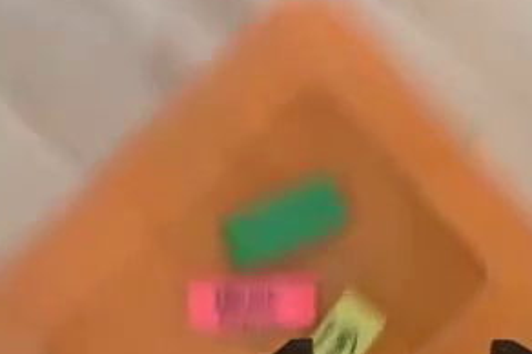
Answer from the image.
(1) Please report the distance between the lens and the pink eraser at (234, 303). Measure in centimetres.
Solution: 22.9 cm.
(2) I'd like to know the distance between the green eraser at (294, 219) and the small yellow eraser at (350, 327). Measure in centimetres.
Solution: 4.6 cm.
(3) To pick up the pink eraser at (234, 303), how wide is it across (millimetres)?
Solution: 19 mm.
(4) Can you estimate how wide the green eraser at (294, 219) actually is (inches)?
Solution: 0.9 in.
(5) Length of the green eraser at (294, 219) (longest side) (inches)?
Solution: 1.9 in.
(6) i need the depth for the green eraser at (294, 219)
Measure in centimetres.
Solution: 22.7 cm.
